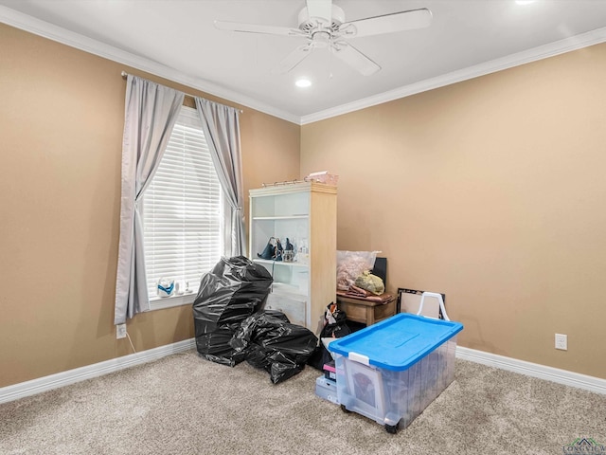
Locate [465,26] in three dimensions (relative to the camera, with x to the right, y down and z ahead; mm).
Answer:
(1207, -1495, 2469)

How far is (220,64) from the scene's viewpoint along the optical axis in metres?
3.08

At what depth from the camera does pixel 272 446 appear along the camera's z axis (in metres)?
1.86

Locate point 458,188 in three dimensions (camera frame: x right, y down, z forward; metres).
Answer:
(1.51, -0.38, 3.22)

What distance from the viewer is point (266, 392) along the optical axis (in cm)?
245

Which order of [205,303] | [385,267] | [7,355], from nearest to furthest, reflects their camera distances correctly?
[7,355], [205,303], [385,267]

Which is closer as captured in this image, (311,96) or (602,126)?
(602,126)

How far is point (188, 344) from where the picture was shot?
337cm

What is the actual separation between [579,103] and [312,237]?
2421 millimetres

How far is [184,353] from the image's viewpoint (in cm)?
324

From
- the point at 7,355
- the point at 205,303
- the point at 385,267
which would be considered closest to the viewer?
the point at 7,355

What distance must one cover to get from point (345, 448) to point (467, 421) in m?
0.85

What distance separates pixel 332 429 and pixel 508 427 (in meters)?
1.08

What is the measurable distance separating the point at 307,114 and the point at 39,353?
3.75 m

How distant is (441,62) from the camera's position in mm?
3014

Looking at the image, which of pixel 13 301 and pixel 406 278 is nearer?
pixel 13 301

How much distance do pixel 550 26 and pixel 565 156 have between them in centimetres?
99

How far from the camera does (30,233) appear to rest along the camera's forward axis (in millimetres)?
2443

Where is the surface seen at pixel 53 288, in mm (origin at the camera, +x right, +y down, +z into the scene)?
(-1909, 467, 2541)

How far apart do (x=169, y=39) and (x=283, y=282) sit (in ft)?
8.57

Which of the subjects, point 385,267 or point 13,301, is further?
point 385,267

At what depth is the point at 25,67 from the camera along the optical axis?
242 centimetres

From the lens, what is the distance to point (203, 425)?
2066 millimetres
